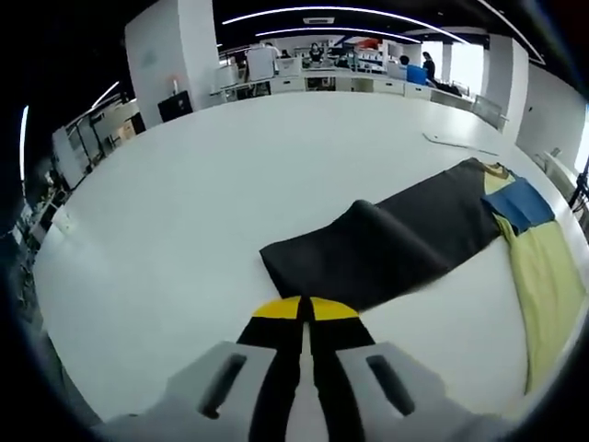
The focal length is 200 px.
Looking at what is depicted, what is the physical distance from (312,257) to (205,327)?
114 mm

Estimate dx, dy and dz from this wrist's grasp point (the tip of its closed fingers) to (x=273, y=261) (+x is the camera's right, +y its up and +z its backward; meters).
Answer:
(-0.023, 0.013, -0.044)

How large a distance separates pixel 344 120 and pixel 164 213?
445 millimetres

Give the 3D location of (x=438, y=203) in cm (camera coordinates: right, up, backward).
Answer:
(17.5, 1.9, -20.7)

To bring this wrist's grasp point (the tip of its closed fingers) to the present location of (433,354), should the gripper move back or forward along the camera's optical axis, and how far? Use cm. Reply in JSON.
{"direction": "back", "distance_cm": 2.8}

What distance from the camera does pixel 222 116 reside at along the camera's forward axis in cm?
61.5

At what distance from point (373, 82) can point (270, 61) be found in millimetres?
1147

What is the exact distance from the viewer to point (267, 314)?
0.317ft

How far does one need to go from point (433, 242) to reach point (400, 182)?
0.11 metres

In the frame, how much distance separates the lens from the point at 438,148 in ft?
1.07

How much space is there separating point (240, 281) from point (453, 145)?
0.52 m

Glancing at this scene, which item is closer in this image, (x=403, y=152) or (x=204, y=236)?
(x=204, y=236)

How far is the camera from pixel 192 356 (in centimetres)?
11.0

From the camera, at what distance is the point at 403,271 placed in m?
0.15

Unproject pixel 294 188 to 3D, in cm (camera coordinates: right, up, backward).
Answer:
(-1.1, 3.9, -25.0)

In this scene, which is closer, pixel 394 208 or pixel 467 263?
pixel 467 263

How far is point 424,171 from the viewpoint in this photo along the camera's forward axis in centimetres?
26.2

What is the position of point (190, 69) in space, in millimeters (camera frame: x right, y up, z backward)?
(-1239, 1641, -1404)

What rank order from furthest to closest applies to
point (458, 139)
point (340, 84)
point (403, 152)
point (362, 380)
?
point (340, 84) > point (458, 139) > point (403, 152) > point (362, 380)

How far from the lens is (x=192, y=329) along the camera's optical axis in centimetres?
12.8

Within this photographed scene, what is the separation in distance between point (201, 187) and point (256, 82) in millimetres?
2005

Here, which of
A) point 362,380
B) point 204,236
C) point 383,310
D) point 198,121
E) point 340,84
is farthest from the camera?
point 340,84

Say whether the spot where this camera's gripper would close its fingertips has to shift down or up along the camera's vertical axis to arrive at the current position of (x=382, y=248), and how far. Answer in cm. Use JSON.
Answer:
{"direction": "up", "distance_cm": 2.3}

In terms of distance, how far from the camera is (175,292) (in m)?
0.15

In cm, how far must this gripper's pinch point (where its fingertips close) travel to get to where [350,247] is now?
7.0

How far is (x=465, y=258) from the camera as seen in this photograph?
14.9cm

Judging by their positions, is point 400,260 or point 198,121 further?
point 198,121
